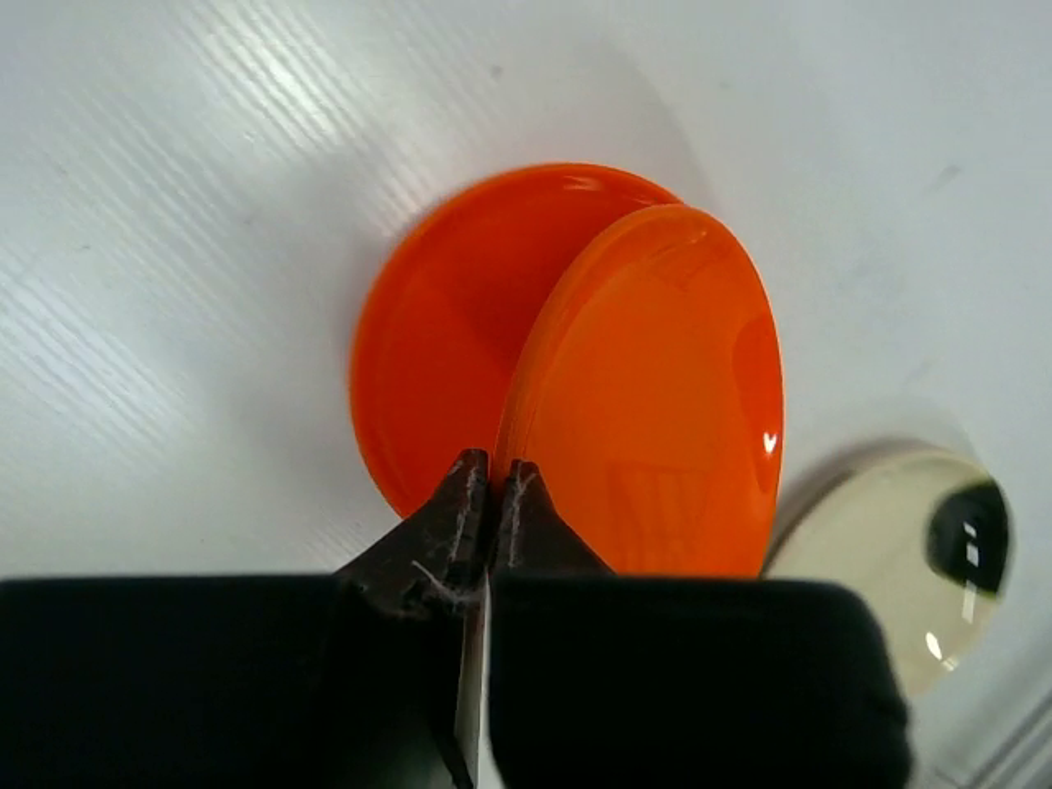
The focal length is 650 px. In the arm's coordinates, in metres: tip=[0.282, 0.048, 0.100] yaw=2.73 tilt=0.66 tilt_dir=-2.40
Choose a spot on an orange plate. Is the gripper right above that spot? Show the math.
Orange plate: at (454, 303)
Where the gripper would land: (437, 382)
Error right in the image ≈ 0.007 m
Error up in the image ≈ 0.027 m
Image right, in the arm's axes = (cos(yaw), sin(yaw)) = (cos(2.73), sin(2.73)) = (-0.916, 0.400)
Image up, in the arm's axes = (-sin(yaw), cos(yaw)) = (-0.400, -0.916)
Move = error right × image right + error up × image up = 0.007 × (-0.916, 0.400) + 0.027 × (-0.400, -0.916) = (-0.017, -0.022) m
Goal = tip + move = (0.282, 0.048) + (-0.017, -0.022) = (0.265, 0.026) m
Length of the move = √((-0.017)² + (-0.022)²) = 0.028 m
Lined up (within 0.02 m)? 0.028 ≥ 0.02, so no
